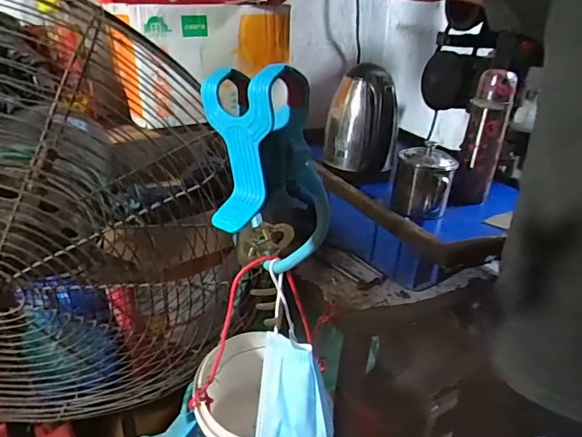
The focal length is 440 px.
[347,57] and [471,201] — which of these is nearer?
[471,201]

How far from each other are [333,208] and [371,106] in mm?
252

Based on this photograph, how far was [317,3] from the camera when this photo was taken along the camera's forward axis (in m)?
1.122

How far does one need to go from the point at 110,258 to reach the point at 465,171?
0.649 meters

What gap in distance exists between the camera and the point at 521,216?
0.595 metres

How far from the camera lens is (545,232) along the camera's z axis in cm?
55.4

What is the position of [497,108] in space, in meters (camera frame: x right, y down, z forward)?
(0.362, -0.192, 0.770)

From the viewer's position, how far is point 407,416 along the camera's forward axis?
1.419 meters

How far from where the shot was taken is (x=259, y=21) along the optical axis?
2.595 ft

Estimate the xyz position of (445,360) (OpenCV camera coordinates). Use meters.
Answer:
(0.455, 0.417, 1.288)

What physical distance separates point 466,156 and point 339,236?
325mm

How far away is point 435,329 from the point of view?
1277 millimetres

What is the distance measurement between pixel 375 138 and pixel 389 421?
41.30 inches

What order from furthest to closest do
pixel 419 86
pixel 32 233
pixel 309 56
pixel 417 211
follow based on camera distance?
pixel 419 86 → pixel 309 56 → pixel 417 211 → pixel 32 233

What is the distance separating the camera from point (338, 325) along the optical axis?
0.806 m

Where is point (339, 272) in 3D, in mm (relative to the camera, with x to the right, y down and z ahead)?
(97, 107, 873)

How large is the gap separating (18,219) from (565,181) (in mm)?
533

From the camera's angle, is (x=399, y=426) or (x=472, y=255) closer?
(x=472, y=255)

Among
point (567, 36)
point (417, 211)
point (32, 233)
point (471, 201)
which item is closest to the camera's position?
point (32, 233)

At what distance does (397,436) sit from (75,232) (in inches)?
52.35

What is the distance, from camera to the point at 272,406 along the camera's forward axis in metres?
0.341

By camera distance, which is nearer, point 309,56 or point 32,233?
point 32,233

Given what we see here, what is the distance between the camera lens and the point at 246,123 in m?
0.223
